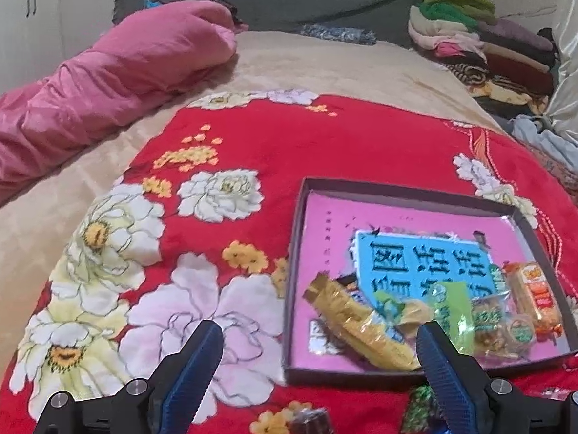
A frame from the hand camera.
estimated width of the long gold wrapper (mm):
32
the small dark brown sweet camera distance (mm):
172
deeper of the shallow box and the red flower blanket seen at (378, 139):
red flower blanket
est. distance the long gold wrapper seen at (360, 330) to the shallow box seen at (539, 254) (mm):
269
